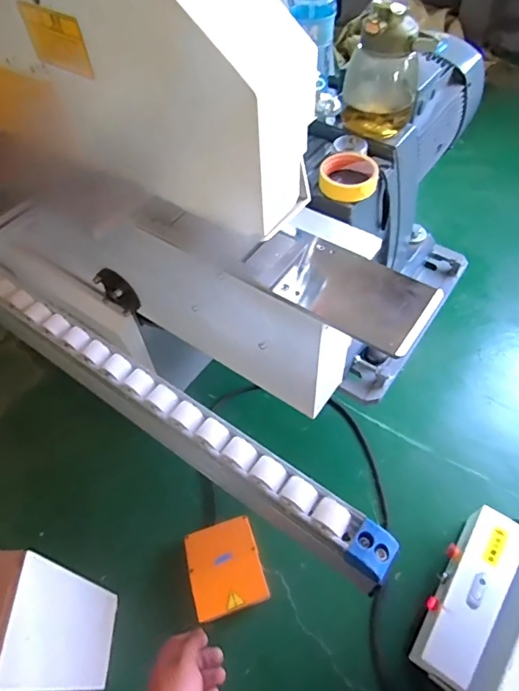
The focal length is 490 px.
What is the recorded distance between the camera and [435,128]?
1.041 metres

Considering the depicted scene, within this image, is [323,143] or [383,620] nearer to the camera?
[323,143]

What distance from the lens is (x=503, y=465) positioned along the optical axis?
5.037 feet

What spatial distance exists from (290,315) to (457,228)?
1770mm

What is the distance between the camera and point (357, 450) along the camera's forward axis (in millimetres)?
1540

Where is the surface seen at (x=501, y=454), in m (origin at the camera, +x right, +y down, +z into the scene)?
(0.768, 0.344, 1.560)

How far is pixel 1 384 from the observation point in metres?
1.639

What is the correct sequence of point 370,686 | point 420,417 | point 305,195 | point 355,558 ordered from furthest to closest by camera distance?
1. point 420,417
2. point 370,686
3. point 305,195
4. point 355,558

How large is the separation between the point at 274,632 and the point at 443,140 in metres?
1.270

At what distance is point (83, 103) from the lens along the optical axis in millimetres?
667

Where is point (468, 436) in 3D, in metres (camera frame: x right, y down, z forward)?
(0.677, 0.295, 1.595)

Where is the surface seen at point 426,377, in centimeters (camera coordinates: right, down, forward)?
(56.8, 10.7, 166.5)

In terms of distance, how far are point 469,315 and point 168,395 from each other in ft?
4.848

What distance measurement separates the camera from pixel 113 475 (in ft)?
4.562

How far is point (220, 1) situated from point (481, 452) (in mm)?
1486

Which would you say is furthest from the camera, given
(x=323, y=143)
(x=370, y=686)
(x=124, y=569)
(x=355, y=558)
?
(x=124, y=569)

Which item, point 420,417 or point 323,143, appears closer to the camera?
point 323,143

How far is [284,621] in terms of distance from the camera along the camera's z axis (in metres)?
1.296

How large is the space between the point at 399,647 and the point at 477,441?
65.6cm

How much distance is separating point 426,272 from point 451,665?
0.893 metres

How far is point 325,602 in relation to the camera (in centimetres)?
131.1

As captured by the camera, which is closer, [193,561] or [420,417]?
[193,561]

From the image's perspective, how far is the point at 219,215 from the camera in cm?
66.8
